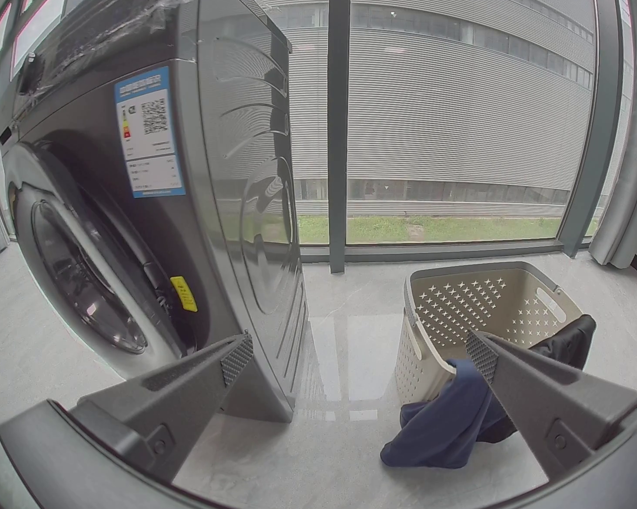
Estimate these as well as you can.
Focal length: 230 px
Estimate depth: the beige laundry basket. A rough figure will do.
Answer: ~20in
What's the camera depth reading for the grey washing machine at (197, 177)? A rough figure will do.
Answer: ~7in
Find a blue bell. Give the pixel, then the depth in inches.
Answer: I don't see a blue bell.
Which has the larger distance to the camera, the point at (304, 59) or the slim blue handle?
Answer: I don't see the slim blue handle anywhere in the frame.
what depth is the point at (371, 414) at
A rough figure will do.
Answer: ~20in
